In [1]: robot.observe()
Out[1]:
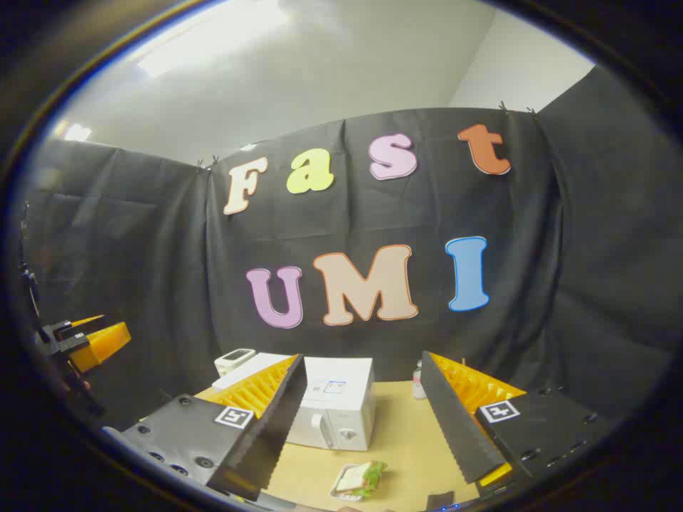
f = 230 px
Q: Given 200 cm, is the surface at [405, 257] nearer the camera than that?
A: Yes.
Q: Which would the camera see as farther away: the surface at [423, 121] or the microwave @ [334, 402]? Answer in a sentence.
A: The more distant is the surface at [423, 121].
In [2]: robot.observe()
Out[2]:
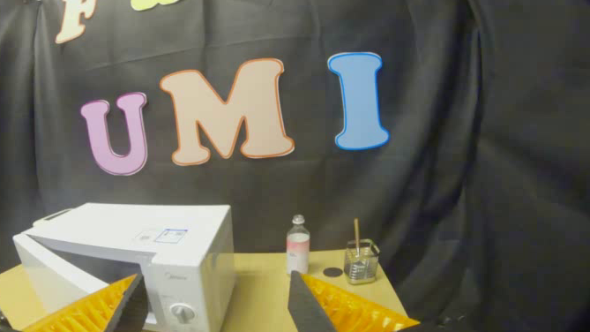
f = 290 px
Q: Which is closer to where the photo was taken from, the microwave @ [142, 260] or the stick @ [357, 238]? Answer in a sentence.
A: The microwave is closest.
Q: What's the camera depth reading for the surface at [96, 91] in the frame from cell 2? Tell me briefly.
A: About 75.1 cm from the camera.
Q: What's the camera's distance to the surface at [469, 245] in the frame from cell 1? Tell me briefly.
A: Looks like 71.6 cm.
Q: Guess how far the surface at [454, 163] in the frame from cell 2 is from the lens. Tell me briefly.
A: Roughly 79.2 cm.
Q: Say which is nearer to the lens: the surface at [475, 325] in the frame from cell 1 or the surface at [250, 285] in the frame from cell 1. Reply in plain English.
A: The surface at [475, 325] in the frame from cell 1, I think.
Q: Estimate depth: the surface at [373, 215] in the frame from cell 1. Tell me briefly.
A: Depth: 82.0 cm.
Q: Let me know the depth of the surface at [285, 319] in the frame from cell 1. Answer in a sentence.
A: It's about 92.0 cm away.
